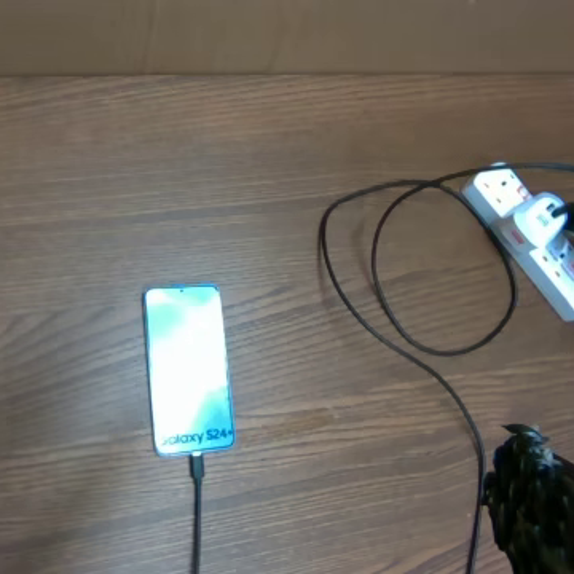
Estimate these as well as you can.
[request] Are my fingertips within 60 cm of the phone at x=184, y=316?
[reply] Yes.
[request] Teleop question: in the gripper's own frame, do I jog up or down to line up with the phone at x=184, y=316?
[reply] Down.
